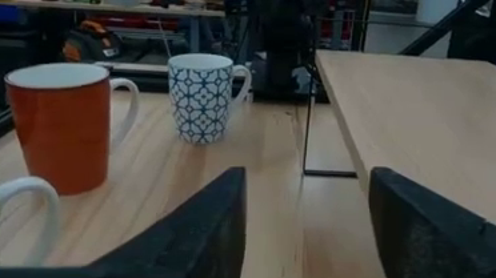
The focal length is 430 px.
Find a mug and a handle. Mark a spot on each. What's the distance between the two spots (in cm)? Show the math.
Mug: at (200, 72), depth ≈ 53.8 cm
Handle: at (8, 189), depth ≈ 27.1 cm
Gap across the image ≈ 12.6 cm
Depth gap = 53.8 - 27.1 = 26.7 cm
Straight-line distance = sqrt(gap across the image^2 + depth gap^2) = sqrt(12.6^2 + 26.7^2) = 29.5 cm
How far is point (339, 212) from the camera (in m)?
0.44
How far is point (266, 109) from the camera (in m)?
0.71
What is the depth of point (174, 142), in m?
0.57
